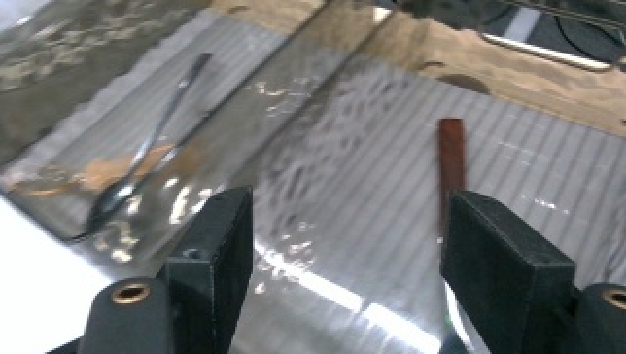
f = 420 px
Query: What's the 3D distance the spot at pixel <170, 158> to the spot at pixel <502, 119>, in centimetres? No need to be exact. Write numbers in words.
Result: Twenty-one centimetres.
Query: What's the 3D distance the spot at pixel <477, 43> to the spot at pixel <572, 104>, in centimetres? No need to be exact. Write numbers in words.
Result: Seven centimetres.
Query: What's the 3D distance the spot at pixel <127, 94> to the spot at pixel <529, 316>, in centimetres? No need to be exact. Write numbers in words.
Result: Thirty-four centimetres.
Query: Can you tell how far the spot at pixel <170, 158> is from the camera, in centimetres? No need to be exact. Write numbers in words.
Result: Nineteen centimetres.
Query: Estimate the distance from the camera to the spot at pixel <572, 104>. Report lengths in centimetres. No need to be exact. Write numbers in words.
Result: Twenty-seven centimetres.
Query: From the camera's point of view, is the spot at pixel <477, 43> or the spot at pixel <529, 316> farther away?
Result: The spot at pixel <477, 43>.
Query: i need the depth for the spot at pixel <127, 94>
Report lengths in centimetres. No need to be exact. Write numbers in words.
Result: Thirty-four centimetres.
Query: In this picture, how far from the camera is the spot at pixel <502, 119>, in centimetres? No need to be exact. Write numbers in words.
Result: Twenty-eight centimetres.
